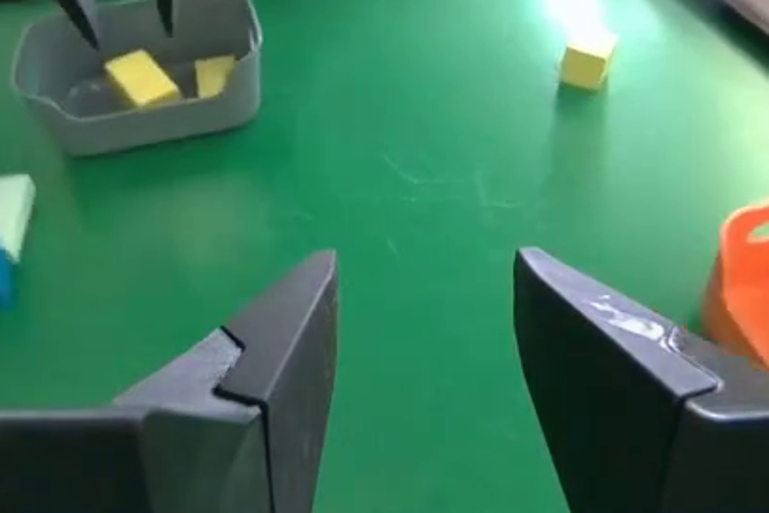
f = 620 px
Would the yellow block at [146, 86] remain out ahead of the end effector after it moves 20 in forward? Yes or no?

no

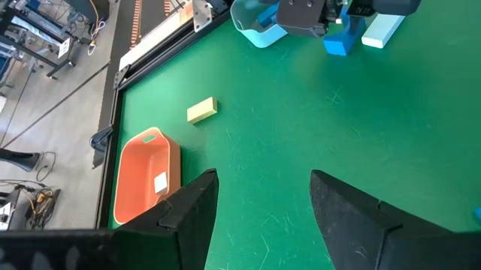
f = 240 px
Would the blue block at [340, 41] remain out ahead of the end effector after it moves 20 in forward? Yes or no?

no

